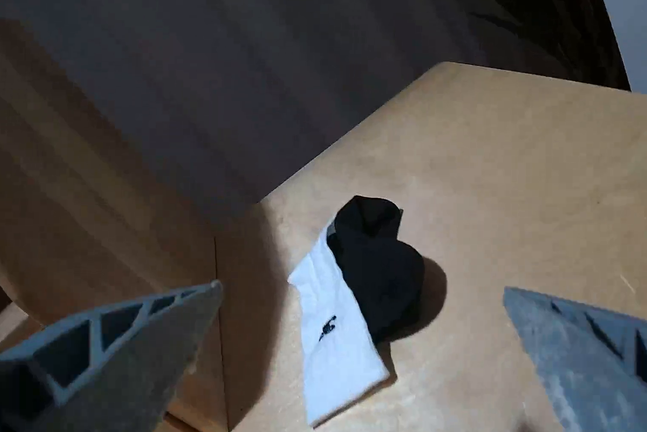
the black sock at (378, 273) width estimate - 0.060 m
the white sock at (341, 349) depth (from camera) - 0.287 m
range to the black sock at (378, 273) - 0.305 m
